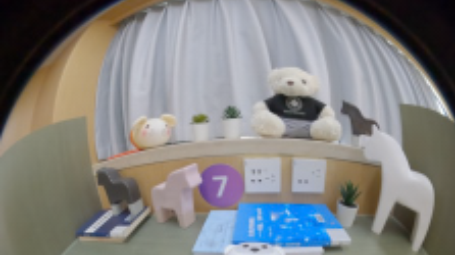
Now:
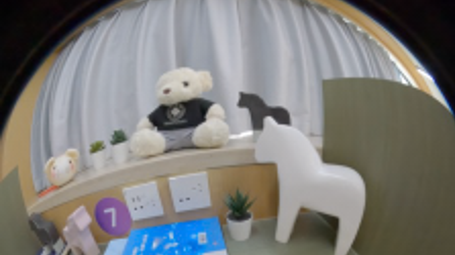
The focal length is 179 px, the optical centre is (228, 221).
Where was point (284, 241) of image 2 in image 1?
[378, 232]
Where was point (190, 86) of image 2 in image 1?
[307, 85]
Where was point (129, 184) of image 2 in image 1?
[251, 155]
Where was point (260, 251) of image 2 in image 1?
[363, 237]
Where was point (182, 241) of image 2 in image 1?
[301, 218]
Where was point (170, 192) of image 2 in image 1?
[290, 172]
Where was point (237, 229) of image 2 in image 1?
[346, 215]
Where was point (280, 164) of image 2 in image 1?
[384, 164]
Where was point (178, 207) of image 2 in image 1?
[295, 187]
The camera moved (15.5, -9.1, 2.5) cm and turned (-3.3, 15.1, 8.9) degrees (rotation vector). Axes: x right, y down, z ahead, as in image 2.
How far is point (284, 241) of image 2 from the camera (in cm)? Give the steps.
Same point in image 1: (378, 232)
Lens distortion: too large to triangulate
Depth by eye ≈ 39.4 cm
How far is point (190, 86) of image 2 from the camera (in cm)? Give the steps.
Same point in image 1: (307, 85)
Lens distortion: too large to triangulate
Depth by eye ≈ 33.1 cm
